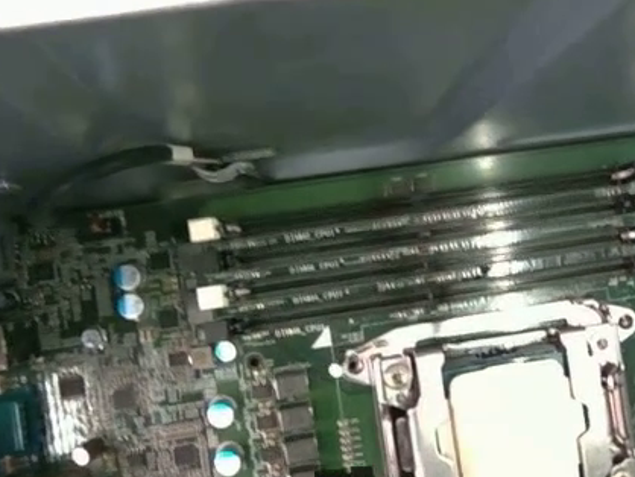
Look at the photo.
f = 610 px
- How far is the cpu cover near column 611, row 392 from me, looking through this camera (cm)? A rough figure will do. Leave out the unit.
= 20
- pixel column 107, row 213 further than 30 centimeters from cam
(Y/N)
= N
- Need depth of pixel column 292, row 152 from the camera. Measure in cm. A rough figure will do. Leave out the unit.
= 18
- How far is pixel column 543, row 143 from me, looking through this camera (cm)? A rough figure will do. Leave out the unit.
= 20
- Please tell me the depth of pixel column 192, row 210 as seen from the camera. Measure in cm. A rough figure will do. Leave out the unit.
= 20
